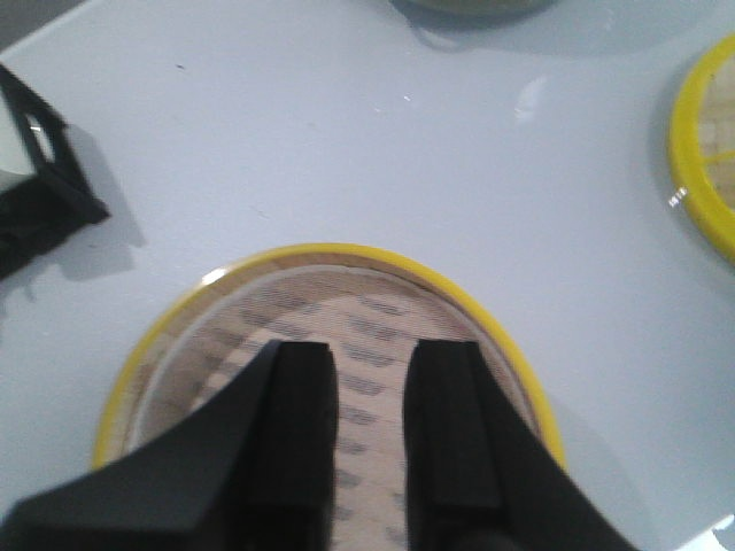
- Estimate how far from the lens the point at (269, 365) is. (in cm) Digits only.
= 10.4
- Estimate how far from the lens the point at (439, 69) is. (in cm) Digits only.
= 47.8
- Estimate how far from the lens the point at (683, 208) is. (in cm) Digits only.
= 40.2
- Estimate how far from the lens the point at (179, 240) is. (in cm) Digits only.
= 45.3
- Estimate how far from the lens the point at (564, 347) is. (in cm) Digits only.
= 37.9
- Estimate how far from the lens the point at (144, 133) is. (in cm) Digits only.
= 49.7
